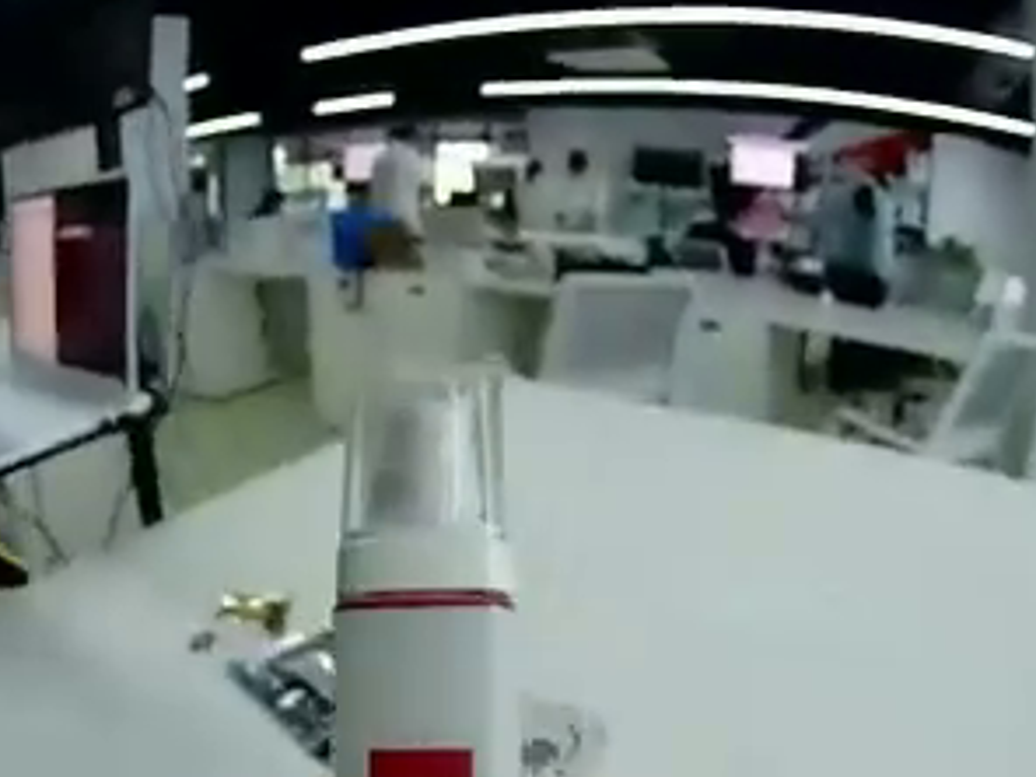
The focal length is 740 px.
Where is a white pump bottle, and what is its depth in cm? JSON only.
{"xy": [421, 722], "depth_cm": 10.0}
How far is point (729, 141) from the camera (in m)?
4.53
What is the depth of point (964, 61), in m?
3.63
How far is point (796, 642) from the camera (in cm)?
54.9
